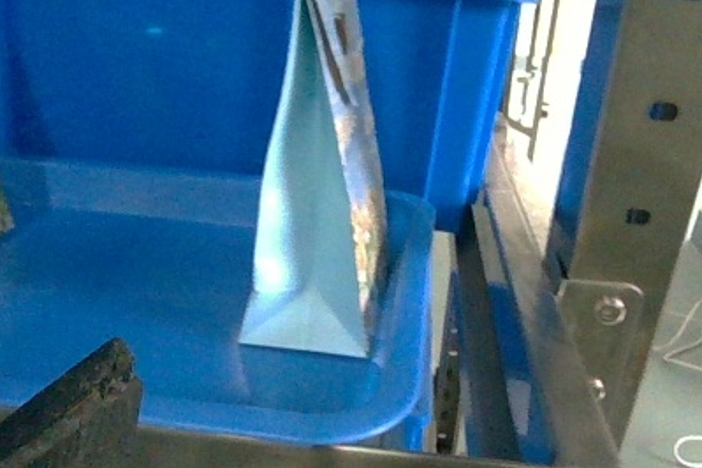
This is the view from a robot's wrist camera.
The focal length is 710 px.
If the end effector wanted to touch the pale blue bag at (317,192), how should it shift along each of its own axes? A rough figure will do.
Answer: Left 0.03 meters, then down 0.07 meters, then forward 0.18 meters.
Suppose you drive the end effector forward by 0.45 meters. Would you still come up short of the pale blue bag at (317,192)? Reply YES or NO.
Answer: NO
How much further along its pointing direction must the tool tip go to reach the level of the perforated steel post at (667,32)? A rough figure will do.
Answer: About 0.19 meters.
